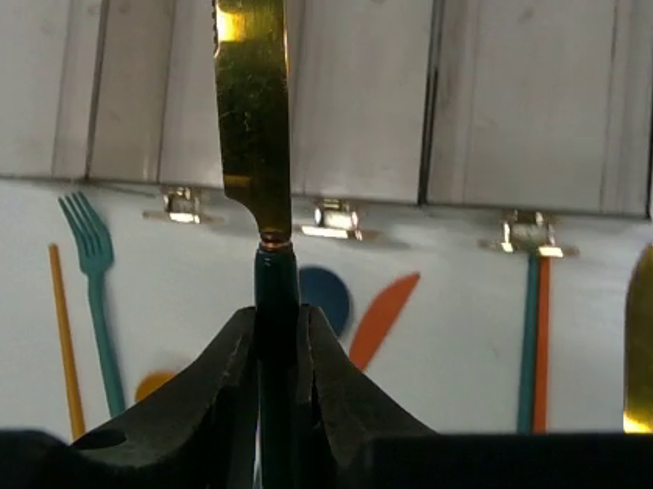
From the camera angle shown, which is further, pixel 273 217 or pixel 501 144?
pixel 501 144

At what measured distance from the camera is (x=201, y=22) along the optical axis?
1.104ft

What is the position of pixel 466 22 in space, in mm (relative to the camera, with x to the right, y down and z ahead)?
(66, -105, 293)

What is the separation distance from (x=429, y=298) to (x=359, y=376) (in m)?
0.197

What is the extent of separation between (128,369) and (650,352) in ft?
0.855

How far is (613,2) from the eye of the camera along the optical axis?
27.5 cm

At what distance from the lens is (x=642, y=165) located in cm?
26.8

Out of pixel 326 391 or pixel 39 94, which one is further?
pixel 39 94

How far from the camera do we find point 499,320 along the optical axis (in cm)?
28.3

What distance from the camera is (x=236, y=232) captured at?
32.5 centimetres

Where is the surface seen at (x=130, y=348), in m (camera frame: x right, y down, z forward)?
(-0.110, 0.058, 0.341)

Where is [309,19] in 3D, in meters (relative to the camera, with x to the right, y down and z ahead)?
(-0.009, -0.117, 0.318)

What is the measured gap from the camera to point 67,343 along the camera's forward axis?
353mm

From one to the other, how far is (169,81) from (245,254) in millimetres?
108

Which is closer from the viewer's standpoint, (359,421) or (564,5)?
(359,421)

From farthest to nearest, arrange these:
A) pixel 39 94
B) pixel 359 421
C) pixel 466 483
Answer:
pixel 39 94 > pixel 359 421 > pixel 466 483

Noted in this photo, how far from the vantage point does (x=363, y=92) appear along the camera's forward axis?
0.308 meters

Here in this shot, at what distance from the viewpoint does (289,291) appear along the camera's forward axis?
141mm

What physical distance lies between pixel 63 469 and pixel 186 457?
2.8 cm

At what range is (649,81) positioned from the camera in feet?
0.882

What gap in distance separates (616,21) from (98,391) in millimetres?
324

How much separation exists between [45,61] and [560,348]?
0.316 meters

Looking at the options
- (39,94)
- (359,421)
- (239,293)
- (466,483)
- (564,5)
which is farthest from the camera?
(39,94)
